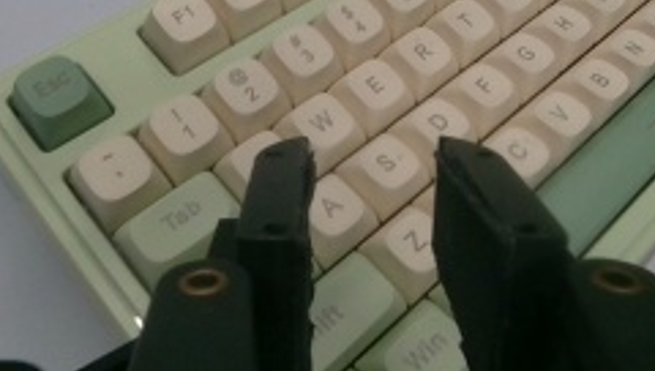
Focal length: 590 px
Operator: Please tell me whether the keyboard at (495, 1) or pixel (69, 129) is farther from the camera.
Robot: The keyboard at (495, 1) is further away.
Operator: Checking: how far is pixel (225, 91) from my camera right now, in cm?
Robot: Around 14.7 centimetres.
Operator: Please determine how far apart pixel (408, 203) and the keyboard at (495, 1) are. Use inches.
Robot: 2.9 inches or so.
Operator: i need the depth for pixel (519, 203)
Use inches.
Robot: Roughly 3.2 inches.
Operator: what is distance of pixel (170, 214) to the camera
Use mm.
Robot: About 133 millimetres.
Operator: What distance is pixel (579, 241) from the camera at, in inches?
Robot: Maybe 5.7 inches.
